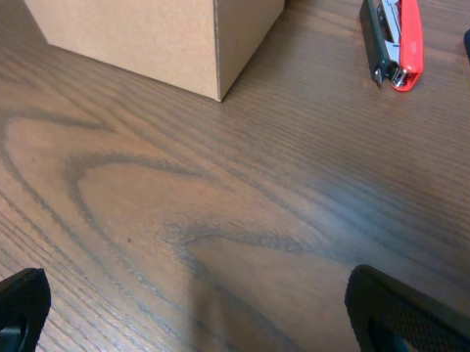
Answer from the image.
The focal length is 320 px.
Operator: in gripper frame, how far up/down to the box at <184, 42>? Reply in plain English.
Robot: The up/down move of the end effector in its own frame that lines it up with the box at <184, 42> is 6.4cm up.
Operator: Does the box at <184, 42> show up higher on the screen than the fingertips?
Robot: Yes.
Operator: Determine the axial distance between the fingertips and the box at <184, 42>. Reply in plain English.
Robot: The fingertips would draw even with the box at <184, 42> after a forward move of 16.1cm.
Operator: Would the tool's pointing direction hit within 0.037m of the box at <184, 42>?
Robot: No.
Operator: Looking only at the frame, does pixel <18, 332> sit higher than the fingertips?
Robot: No.
